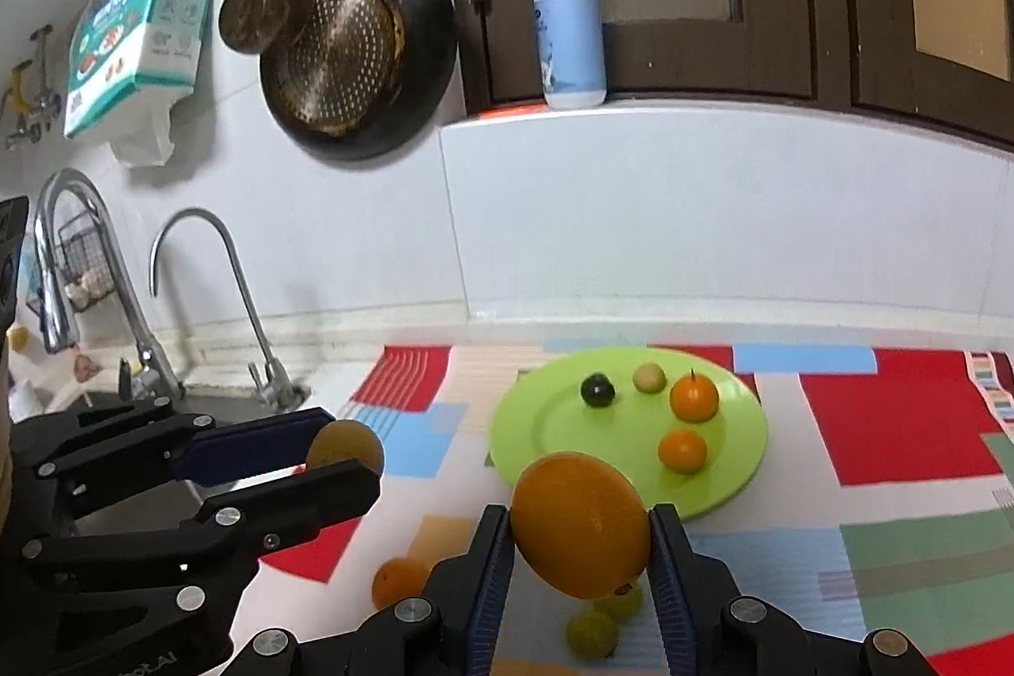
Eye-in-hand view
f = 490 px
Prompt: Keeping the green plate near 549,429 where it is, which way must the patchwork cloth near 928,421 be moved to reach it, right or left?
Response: left

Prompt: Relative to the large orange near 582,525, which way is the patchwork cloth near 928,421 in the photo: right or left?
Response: right

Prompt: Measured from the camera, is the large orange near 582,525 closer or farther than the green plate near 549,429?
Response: closer

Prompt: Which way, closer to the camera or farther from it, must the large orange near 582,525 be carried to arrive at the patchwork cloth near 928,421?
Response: farther

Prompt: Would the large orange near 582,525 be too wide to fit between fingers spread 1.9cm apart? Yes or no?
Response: yes

